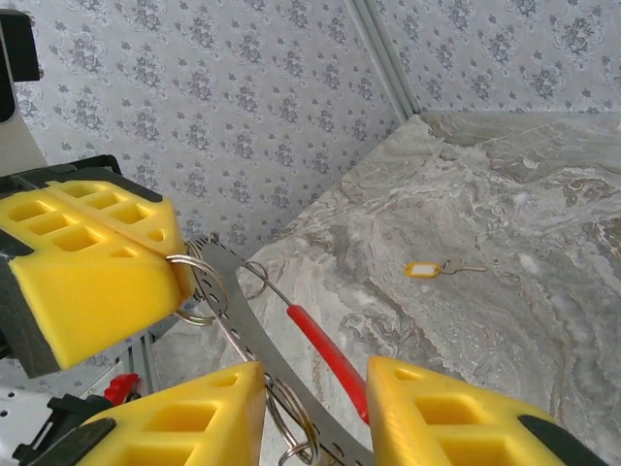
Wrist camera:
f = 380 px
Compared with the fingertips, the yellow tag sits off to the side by thirteen centimetres to the right.
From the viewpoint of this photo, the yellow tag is forty-eight centimetres away.
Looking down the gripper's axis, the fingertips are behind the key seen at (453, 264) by thirty-three centimetres.
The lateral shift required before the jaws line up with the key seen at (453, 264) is seventeen centimetres to the right.
